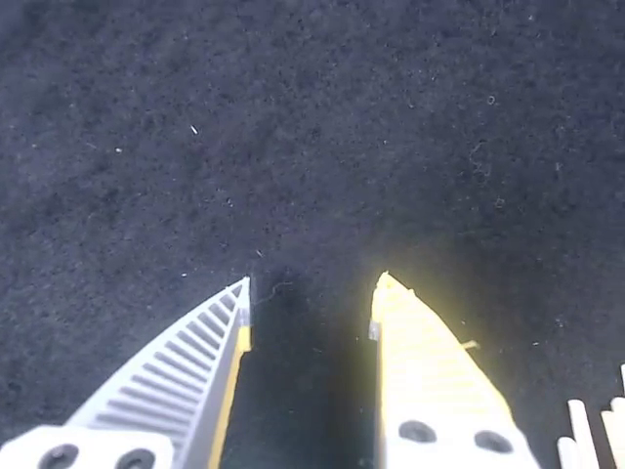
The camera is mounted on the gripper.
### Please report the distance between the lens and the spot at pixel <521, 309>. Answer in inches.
5.9 in or so.

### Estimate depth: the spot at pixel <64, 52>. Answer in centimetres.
Maybe 13.6 cm.

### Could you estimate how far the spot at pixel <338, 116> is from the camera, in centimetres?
Roughly 14.3 cm.

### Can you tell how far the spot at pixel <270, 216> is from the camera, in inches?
Somewhere near 5.6 in.

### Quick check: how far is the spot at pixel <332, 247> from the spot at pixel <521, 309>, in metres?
~0.068 m

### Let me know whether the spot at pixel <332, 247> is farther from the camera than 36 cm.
no

